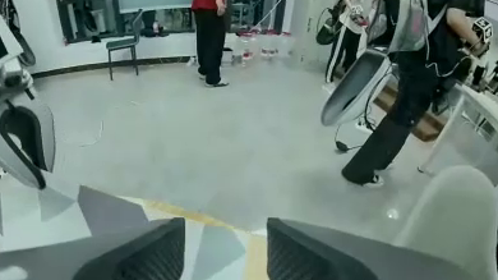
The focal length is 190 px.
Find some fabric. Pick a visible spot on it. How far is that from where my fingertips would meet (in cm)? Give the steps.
Where the fingertips would meet: at (213, 213), depth ≈ 10.7 cm
Fabric: at (208, 22), depth ≈ 166.1 cm
Ahead = object depth − fingertip depth = 166.1 − 10.7 = 155.4 cm
Right of the fingertips ≈ -14.4 cm
Down from the fingertips ≈ -98.0 cm
Total distance = √(ahead² + right² + down²) = √(155.4² + (-14.4)² + (-98.0)²) = 184.3 cm
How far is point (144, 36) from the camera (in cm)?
250.1
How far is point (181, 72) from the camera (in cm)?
239.5
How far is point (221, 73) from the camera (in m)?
2.401
